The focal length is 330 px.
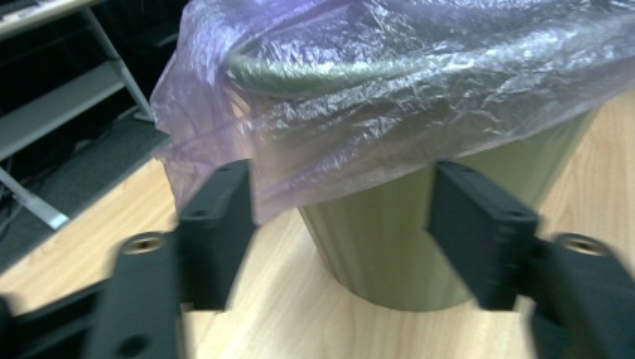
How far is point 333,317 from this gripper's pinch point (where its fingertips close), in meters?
0.168

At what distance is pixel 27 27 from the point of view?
113.2 centimetres

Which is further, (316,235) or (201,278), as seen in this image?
(316,235)

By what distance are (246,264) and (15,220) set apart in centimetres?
178.1

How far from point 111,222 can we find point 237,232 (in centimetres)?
35.9

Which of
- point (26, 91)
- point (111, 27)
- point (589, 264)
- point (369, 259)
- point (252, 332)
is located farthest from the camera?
point (111, 27)

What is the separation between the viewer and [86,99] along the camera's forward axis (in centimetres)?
169.0

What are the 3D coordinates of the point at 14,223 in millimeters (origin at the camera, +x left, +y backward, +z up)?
(1384, -1473, -201)

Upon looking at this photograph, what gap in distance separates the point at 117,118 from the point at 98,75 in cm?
34.3

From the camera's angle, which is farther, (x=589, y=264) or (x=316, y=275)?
(x=316, y=275)

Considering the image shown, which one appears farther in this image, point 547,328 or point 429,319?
point 429,319

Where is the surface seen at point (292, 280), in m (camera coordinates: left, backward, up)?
(0.021, -0.274, -0.085)

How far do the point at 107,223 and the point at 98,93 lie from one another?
67.94 inches

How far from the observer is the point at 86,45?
1731 millimetres

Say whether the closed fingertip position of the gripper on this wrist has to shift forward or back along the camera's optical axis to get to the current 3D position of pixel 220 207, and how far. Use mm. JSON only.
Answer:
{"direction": "back", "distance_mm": 35}

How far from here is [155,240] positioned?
0.231ft

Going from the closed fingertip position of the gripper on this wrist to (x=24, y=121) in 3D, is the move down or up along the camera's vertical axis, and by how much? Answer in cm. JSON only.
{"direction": "up", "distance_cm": 27.2}

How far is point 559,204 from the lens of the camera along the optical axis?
0.284 metres

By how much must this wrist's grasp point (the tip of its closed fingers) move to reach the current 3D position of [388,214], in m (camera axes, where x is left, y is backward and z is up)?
(-0.025, -0.047, -0.015)

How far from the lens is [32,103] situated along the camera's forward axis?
5.046 ft

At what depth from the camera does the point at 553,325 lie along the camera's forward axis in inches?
2.43

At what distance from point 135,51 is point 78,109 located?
1.411 feet

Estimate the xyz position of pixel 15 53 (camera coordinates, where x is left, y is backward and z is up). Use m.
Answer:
(1.397, -1.497, 0.587)

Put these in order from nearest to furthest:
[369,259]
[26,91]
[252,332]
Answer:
1. [369,259]
2. [252,332]
3. [26,91]

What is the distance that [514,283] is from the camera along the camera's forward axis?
7.5 centimetres

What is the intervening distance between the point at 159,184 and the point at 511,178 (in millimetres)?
391

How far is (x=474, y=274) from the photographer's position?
81 mm
